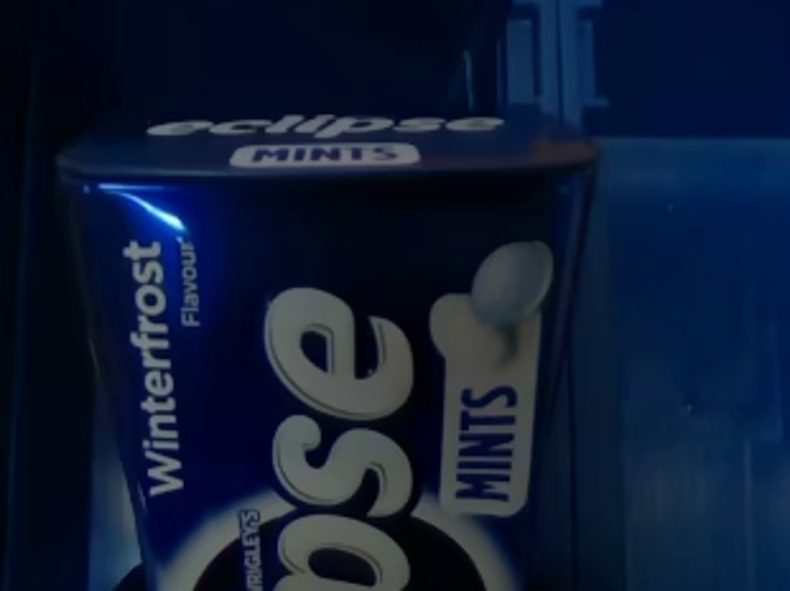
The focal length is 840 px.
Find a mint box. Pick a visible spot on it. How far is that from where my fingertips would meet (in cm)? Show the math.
Where the fingertips would meet: pixel (365, 572), depth ≈ 9.9 cm
Mint box: pixel (327, 487), depth ≈ 6.6 cm
Forward = object depth - fingertip depth = 6.6 - 9.9 = -3.3 cm
Right of the fingertips ≈ -0.3 cm
Down from the fingertips ≈ -1.7 cm
Total distance = sqrt(forward^2 + right^2 + down^2) = sqrt((-3.3)^2 + (-0.3)^2 + (-1.7)^2) = 3.7 cm
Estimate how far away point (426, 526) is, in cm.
6.7
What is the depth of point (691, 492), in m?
0.20
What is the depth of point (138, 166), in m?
0.06
